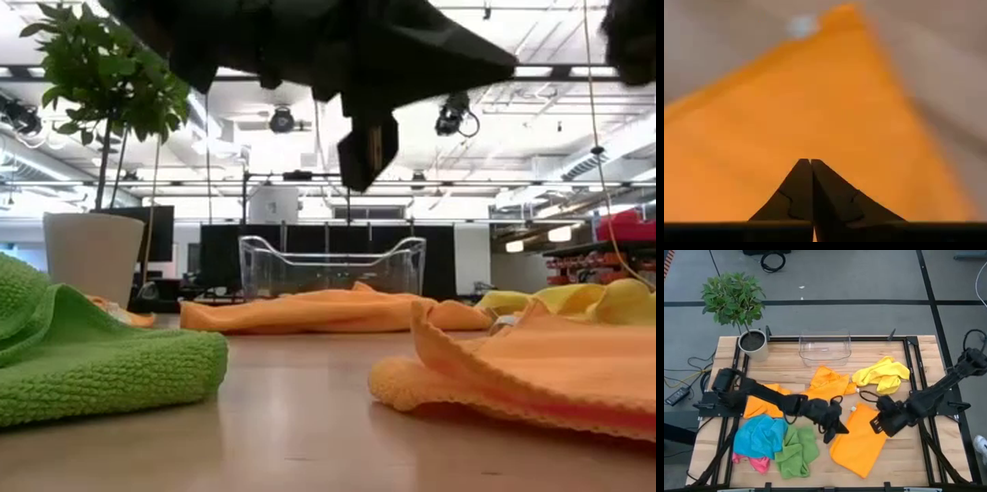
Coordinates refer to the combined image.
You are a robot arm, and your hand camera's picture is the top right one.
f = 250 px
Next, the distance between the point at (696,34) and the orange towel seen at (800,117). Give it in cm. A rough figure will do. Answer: around 14 cm
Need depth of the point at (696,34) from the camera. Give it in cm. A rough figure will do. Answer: around 24 cm
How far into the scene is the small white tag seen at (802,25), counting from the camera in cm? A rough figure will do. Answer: around 22 cm
